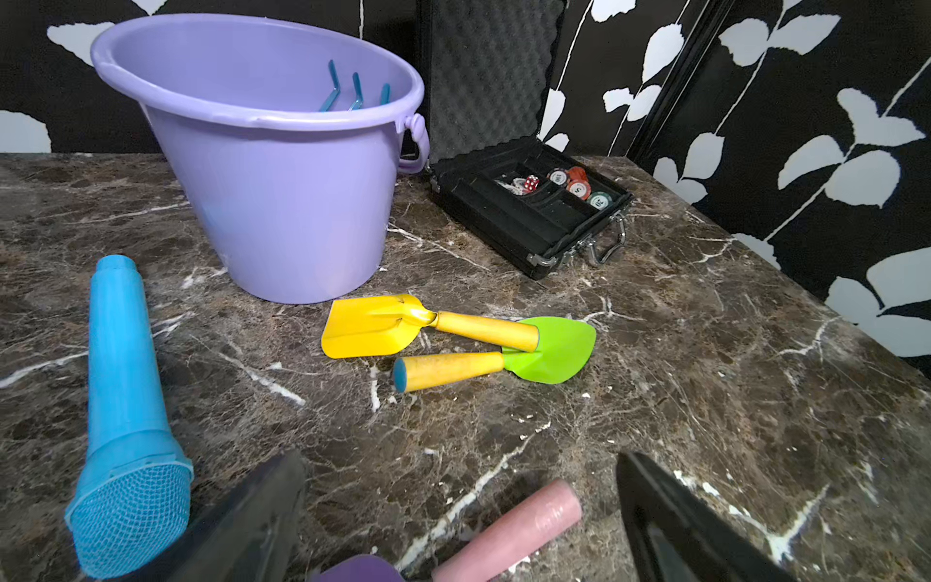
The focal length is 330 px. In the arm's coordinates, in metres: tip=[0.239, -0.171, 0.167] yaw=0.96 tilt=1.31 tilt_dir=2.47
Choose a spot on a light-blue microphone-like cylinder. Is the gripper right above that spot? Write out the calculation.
Light-blue microphone-like cylinder: at (120, 363)
Where the gripper would land: (407, 571)
Offset right in the image ≈ -0.184 m
Offset up in the image ≈ 0.078 m
Image right, in the arm's axes = (cos(yaw), sin(yaw)) = (cos(0.96), sin(0.96)) = (0.574, 0.819)
Image up, in the arm's axes = (-sin(yaw), cos(yaw)) = (-0.819, 0.574)
Move = offset right * image right + offset up * image up = -0.184 * (0.574, 0.819) + 0.078 * (-0.819, 0.574) = (-0.169, -0.106) m
Target = tip + move = (0.239, -0.171) + (-0.169, -0.106) = (0.070, -0.277) m
Length of the move = sqrt((-0.169)^2 + (-0.106)^2) = 0.199 m
Lined up (within 0.02 m)? 0.199 >= 0.02, so no
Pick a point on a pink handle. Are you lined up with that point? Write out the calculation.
Pink handle: at (508, 529)
Where the gripper would land: (407, 571)
Offset right in the image ≈ 0.059 m
Offset up in the image ≈ 0.017 m
Image right, in the arm's axes = (cos(yaw), sin(yaw)) = (cos(0.96), sin(0.96)) = (0.574, 0.819)
Image up, in the arm's axes = (-sin(yaw), cos(yaw)) = (-0.819, 0.574)
Move = offset right * image right + offset up * image up = 0.059 * (0.574, 0.819) + 0.017 * (-0.819, 0.574) = (0.020, 0.058) m
Target = tip + move = (0.239, -0.171) + (0.020, 0.058) = (0.259, -0.113) m
Length of the move = sqrt(0.020^2 + 0.058^2) = 0.061 m
Lined up (within 0.02 m)? 0.061 >= 0.02, so no
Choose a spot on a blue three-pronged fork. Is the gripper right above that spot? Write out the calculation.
Blue three-pronged fork: at (358, 93)
Where the gripper would land: (407, 571)
Offset right in the image ≈ -0.099 m
Offset up in the image ≈ 0.331 m
Image right, in the arm's axes = (cos(yaw), sin(yaw)) = (cos(0.96), sin(0.96)) = (0.574, 0.819)
Image up, in the arm's axes = (-sin(yaw), cos(yaw)) = (-0.819, 0.574)
Move = offset right * image right + offset up * image up = -0.099 * (0.574, 0.819) + 0.331 * (-0.819, 0.574) = (-0.328, 0.109) m
Target = tip + move = (0.239, -0.171) + (-0.328, 0.109) = (-0.089, -0.062) m
Length of the move = sqrt((-0.328)^2 + 0.109^2) = 0.346 m
Lined up (within 0.02 m)? 0.346 >= 0.02, so no
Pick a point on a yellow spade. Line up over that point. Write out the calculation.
Yellow spade: at (372, 328)
Where the gripper would land: (407, 571)
Offset right in the image ≈ -0.049 m
Offset up in the image ≈ 0.150 m
Image right, in the arm's axes = (cos(yaw), sin(yaw)) = (cos(0.96), sin(0.96)) = (0.574, 0.819)
Image up, in the arm's axes = (-sin(yaw), cos(yaw)) = (-0.819, 0.574)
Move = offset right * image right + offset up * image up = -0.049 * (0.574, 0.819) + 0.150 * (-0.819, 0.574) = (-0.151, 0.046) m
Target = tip + move = (0.239, -0.171) + (-0.151, 0.046) = (0.088, -0.125) m
Length of the move = sqrt((-0.151)^2 + 0.046^2) = 0.158 m
Lined up before moving (within 0.02 m)? 0.158 >= 0.02, so no
